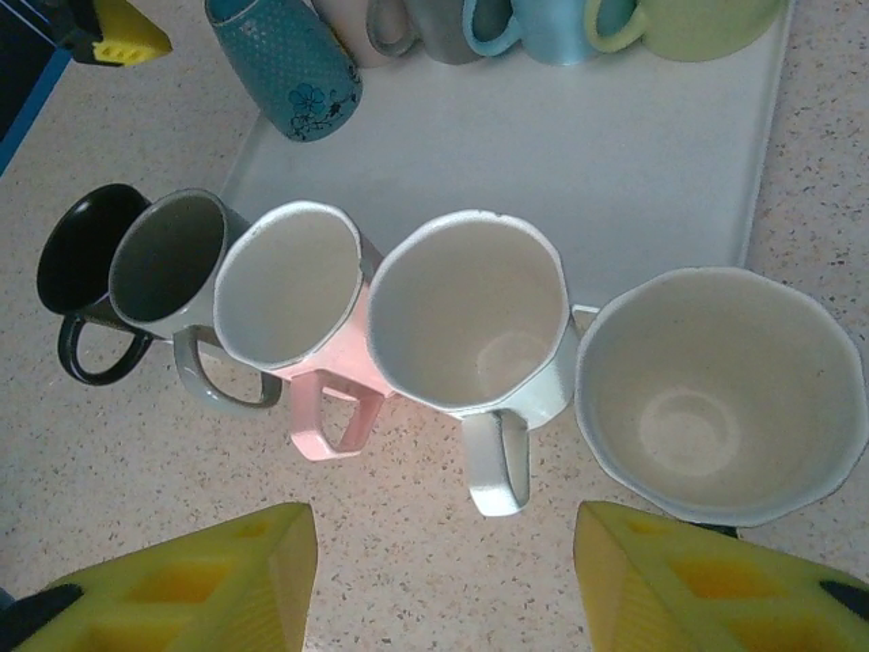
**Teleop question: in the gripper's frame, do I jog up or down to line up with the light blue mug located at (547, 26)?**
The gripper should go up.

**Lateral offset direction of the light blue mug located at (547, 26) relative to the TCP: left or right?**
Should be right.

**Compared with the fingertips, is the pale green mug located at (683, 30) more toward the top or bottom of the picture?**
The pale green mug located at (683, 30) is nearer the top of the picture than the fingertips.

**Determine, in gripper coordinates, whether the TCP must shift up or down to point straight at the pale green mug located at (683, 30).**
You'd move up.

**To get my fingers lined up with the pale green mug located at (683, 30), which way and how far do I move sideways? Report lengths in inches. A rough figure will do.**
From here, 6 in right.

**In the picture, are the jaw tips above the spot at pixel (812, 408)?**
No.

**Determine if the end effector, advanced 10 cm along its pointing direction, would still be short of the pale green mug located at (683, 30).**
Yes.

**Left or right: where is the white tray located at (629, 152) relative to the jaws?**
I'm going with right.

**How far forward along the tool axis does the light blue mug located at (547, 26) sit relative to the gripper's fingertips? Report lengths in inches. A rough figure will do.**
That'd be 13 in.

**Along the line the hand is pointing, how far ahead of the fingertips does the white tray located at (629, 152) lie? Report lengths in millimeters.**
273 mm forward.

